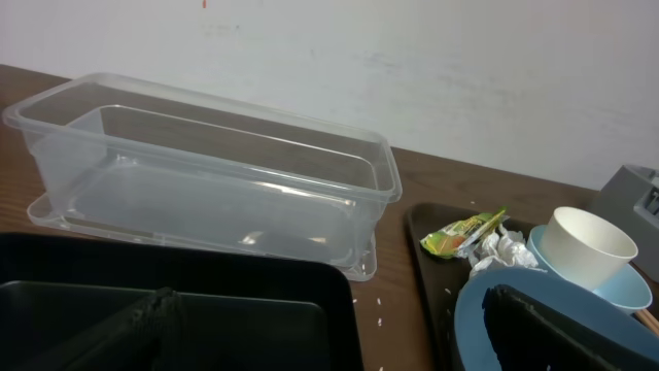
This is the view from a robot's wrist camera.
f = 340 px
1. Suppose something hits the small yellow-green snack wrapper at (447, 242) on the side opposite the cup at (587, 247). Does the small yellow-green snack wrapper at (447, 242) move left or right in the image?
Right.
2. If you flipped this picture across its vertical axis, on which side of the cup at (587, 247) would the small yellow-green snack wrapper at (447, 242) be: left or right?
Right.
